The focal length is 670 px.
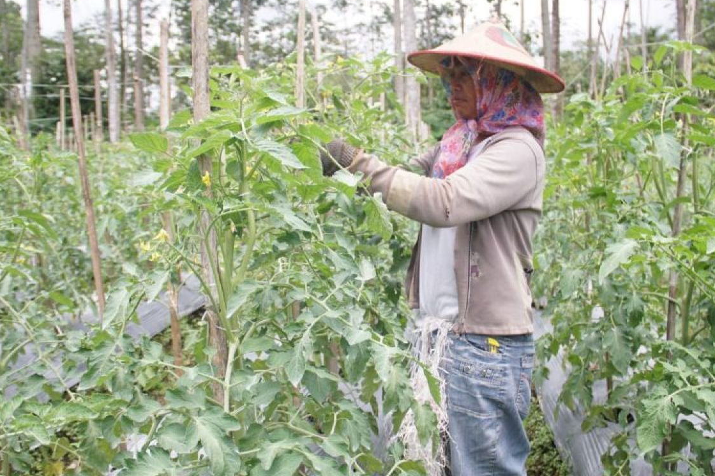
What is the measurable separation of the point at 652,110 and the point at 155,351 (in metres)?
1.59

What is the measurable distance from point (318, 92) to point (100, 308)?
1023 mm

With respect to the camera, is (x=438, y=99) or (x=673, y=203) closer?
(x=673, y=203)

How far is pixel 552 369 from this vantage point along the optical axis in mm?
3673

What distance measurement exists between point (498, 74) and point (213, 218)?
3.13 feet

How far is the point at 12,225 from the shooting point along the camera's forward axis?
1932 millimetres

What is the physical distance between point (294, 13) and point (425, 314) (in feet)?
89.6

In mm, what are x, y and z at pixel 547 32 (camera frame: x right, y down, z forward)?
(2927, -3174, 10387)

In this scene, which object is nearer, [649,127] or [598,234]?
[649,127]

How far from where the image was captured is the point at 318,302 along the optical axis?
1.30 m

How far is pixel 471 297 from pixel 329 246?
0.53 meters

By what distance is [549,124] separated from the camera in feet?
19.5

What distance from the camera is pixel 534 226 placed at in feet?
6.24

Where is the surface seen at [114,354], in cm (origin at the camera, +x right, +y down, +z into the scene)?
(-50, 24, 137)

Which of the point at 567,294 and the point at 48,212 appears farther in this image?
the point at 48,212

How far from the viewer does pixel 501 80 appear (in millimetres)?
1846

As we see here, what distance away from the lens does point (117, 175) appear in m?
5.42

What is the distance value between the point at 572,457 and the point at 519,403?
1.18 m

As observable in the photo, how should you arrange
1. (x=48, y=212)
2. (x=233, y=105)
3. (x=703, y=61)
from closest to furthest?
(x=233, y=105)
(x=48, y=212)
(x=703, y=61)

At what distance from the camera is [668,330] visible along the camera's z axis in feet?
7.33

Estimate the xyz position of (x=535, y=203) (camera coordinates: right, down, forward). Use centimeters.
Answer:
(49, -10, 184)

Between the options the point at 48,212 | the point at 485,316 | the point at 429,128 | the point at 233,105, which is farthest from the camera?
the point at 429,128

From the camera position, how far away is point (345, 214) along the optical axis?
1.76 metres
